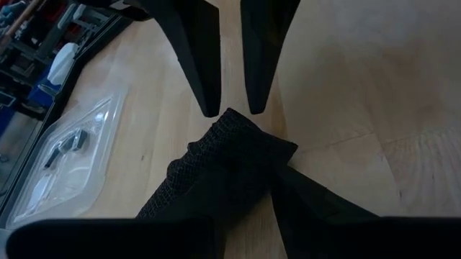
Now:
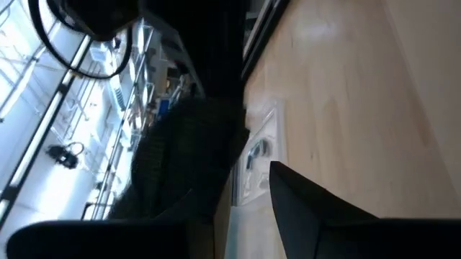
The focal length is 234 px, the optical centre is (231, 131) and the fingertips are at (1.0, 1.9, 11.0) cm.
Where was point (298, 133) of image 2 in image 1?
[133, 127]
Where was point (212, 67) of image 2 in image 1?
out of view
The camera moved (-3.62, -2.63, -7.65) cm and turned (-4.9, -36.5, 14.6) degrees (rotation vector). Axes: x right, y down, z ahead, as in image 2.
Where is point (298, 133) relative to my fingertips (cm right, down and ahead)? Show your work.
Match in image 1: (133, 127)
Lens distortion: small
With the camera's turn undone = (133, 127) rotated by (4.9, 36.5, -14.6) degrees = (286, 112)
Parallax in y = 112 − 133 = -21 px
Pixels from centre = 112 − 131 = -19 px
Depth = (focal length × move down − pixels from centre × move ahead) ÷ parallax = (234 × (-2.63) − (-19) × (-7.65)) ÷ (-21) = (-615.42 − 145.35) ÷ (-21) = -760.77 ÷ (-21) = 36.2 cm
Right of the camera = (x − centre x) × depth ÷ focal length = (298 − 231) × 36.2 ÷ 234 = 10.4 cm
Down from the camera = (y − centre y) × depth ÷ focal length = (133 − 131) × 36.2 ÷ 234 = 0.3 cm
Offset = (right, down, depth) − fingertips = (10.4, 0.3, 36.2) − (1.0, 1.9, 11.0) = (9.4, -1.6, 25.2) cm
Would closing now pinch that exact spot? no
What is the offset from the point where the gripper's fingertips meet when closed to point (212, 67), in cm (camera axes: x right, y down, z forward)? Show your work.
Match in image 1: out of view, so can't triangulate
Depth by eye ≈ 12.9 cm
Right of the camera = (x − centre x) × depth ÷ focal length = (212 − 231) × 12.9 ÷ 234 = -1.0 cm
Down from the camera = (y − centre y) × depth ÷ focal length = (67 − 131) × 12.9 ÷ 234 = -3.5 cm
Offset = (right, down, depth) − fingertips = (-1.0, -3.5, 12.9) − (1.0, 1.9, 11.0) = (-2.0, -5.4, 1.9) cm
Would closing now pinch that exact spot? no
